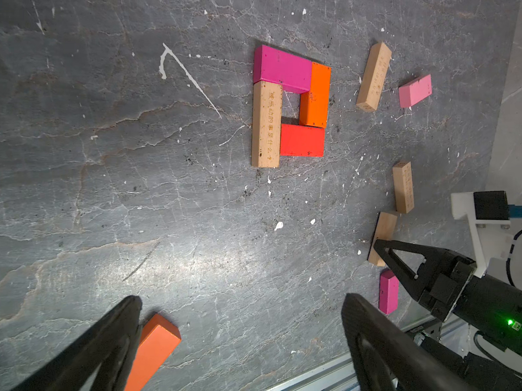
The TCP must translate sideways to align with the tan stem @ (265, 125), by 0.021 m to the right.
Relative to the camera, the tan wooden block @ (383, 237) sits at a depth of 0.331 m.
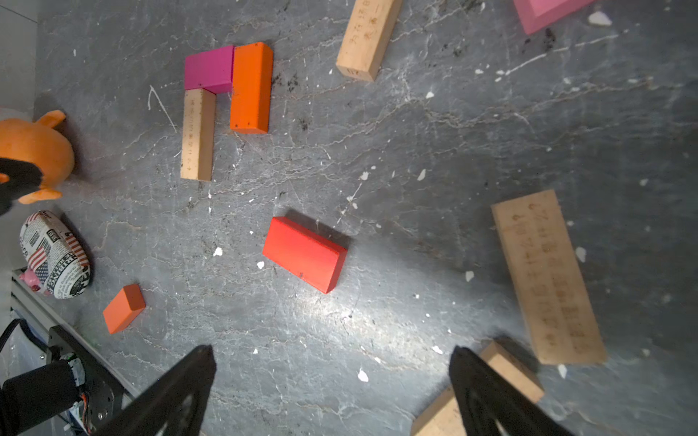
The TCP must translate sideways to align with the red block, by 0.024 m to the left.
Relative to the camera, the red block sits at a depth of 0.173 m.
